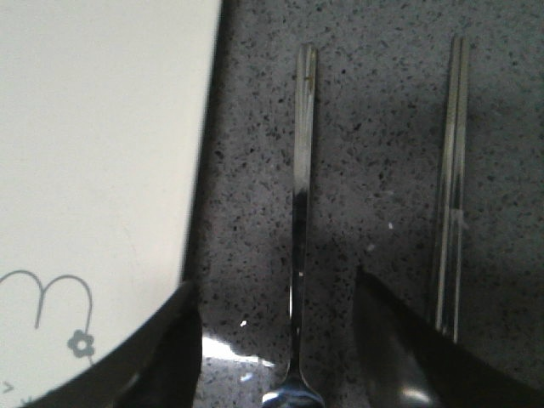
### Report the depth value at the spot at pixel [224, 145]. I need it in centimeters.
about 18.6 centimeters

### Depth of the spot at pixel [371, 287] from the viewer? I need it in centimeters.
about 10.3 centimeters

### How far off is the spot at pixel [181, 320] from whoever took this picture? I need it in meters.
about 0.091 meters

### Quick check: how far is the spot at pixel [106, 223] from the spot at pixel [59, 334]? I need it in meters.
about 0.050 meters

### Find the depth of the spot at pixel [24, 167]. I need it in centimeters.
about 19.1 centimeters

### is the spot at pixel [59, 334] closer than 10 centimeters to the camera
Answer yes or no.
no

